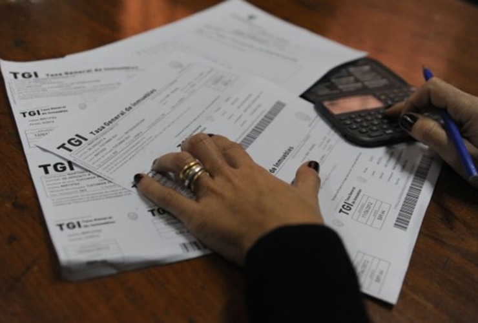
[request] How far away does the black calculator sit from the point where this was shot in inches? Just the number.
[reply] 27.4
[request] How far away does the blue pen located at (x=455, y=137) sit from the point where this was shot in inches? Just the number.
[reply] 24.7
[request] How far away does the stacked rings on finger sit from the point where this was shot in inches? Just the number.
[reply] 22.3
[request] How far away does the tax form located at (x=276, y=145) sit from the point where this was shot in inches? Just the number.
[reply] 24.9
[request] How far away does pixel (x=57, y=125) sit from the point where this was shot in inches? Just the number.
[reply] 24.1
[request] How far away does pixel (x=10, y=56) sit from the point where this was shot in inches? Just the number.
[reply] 27.3
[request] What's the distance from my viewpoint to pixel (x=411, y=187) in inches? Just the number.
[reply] 24.5
